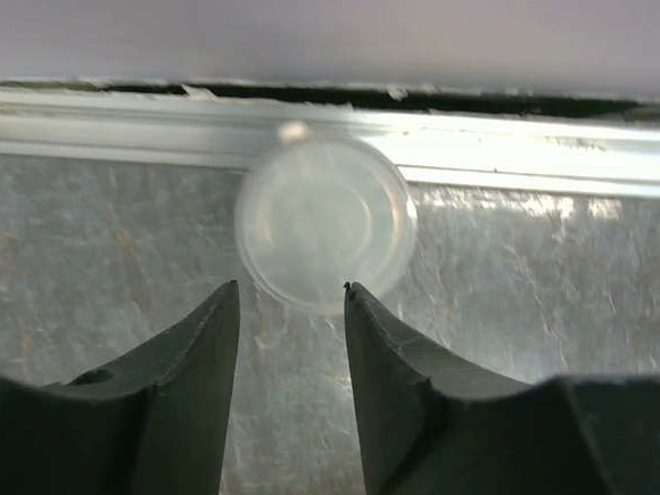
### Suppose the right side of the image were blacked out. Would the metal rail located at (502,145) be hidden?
yes

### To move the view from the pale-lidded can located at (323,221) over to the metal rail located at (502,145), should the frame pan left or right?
right

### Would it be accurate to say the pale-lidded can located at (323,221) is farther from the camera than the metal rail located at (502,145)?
no

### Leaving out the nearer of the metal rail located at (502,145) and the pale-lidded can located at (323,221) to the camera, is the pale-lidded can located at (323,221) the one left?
no

